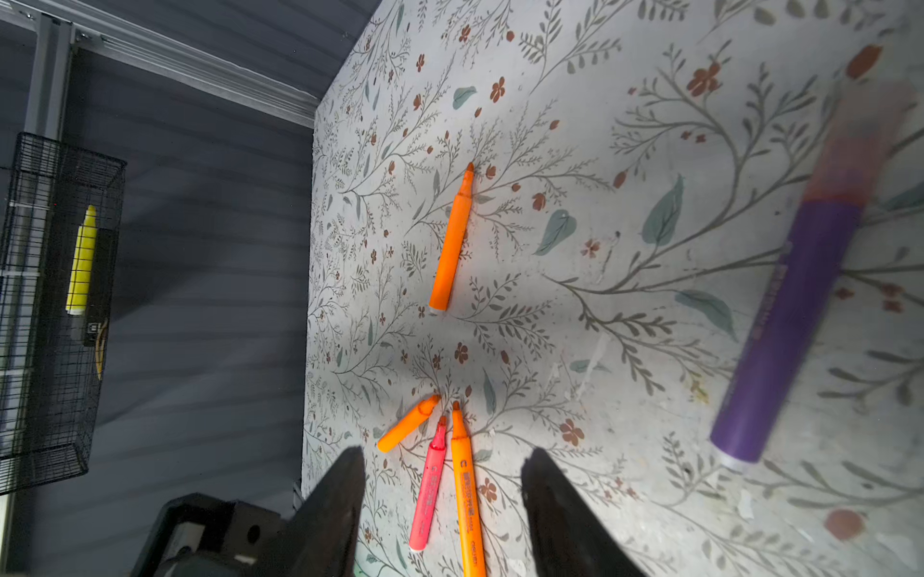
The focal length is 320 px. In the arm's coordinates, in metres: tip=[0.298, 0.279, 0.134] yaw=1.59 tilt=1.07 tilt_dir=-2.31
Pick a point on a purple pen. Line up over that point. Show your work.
Purple pen: at (826, 219)
Spot straight below the gripper: (628, 412)
Offset right in the picture ≈ 0.077 m
Offset up in the picture ≈ 0.072 m
Picture right, in the arm's axes = (cos(yaw), sin(yaw)) = (cos(1.59), sin(1.59)) = (-0.019, 1.000)
Picture up, in the arm's axes = (-sin(yaw), cos(yaw)) = (-1.000, -0.019)
Move = offset right · picture right + offset up · picture up = 0.077 · (-0.019, 1.000) + 0.072 · (-1.000, -0.019) = (-0.073, 0.076) m
Goal = tip + move = (0.298, 0.279) + (-0.073, 0.076) = (0.225, 0.355) m
Distance to move = √((-0.073)² + 0.076²) = 0.105 m
Lined up already (within 0.02 m)? 0.105 ≥ 0.02, so no
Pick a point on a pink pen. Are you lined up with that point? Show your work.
Pink pen: at (438, 447)
Spot straight below the gripper: (628, 412)
Offset right in the picture ≈ -0.155 m
Offset up in the picture ≈ -0.048 m
Picture right, in the arm's axes = (cos(yaw), sin(yaw)) = (cos(1.59), sin(1.59)) = (-0.019, 1.000)
Picture up, in the arm's axes = (-sin(yaw), cos(yaw)) = (-1.000, -0.019)
Move = offset right · picture right + offset up · picture up = -0.155 · (-0.019, 1.000) + (-0.048) · (-1.000, -0.019) = (0.051, -0.154) m
Goal = tip + move = (0.298, 0.279) + (0.051, -0.154) = (0.349, 0.125) m
Distance to move = √(0.051² + (-0.154)²) = 0.162 m
Lined up (within 0.02 m)? 0.162 ≥ 0.02, so no
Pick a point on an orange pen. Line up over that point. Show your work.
Orange pen: at (447, 265)
Spot straight below the gripper: (628, 412)
Offset right in the picture ≈ -0.130 m
Offset up in the picture ≈ 0.095 m
Picture right, in the arm's axes = (cos(yaw), sin(yaw)) = (cos(1.59), sin(1.59)) = (-0.019, 1.000)
Picture up, in the arm's axes = (-sin(yaw), cos(yaw)) = (-1.000, -0.019)
Move = offset right · picture right + offset up · picture up = -0.130 · (-0.019, 1.000) + 0.095 · (-1.000, -0.019) = (-0.093, -0.132) m
Goal = tip + move = (0.298, 0.279) + (-0.093, -0.132) = (0.205, 0.147) m
Distance to move = √((-0.093)² + (-0.132)²) = 0.161 m
Lined up already (within 0.02 m)? 0.161 ≥ 0.02, so no
